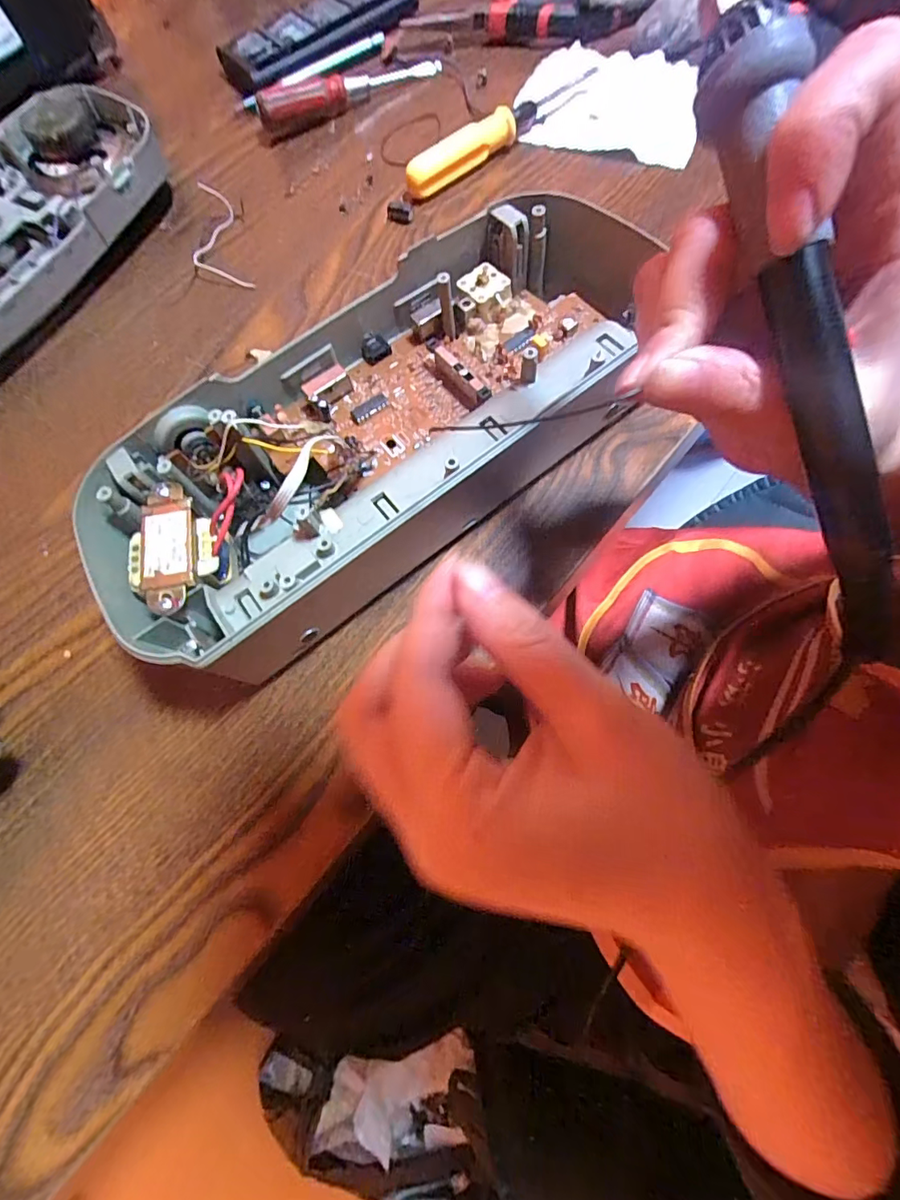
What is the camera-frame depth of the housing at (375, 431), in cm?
24.5
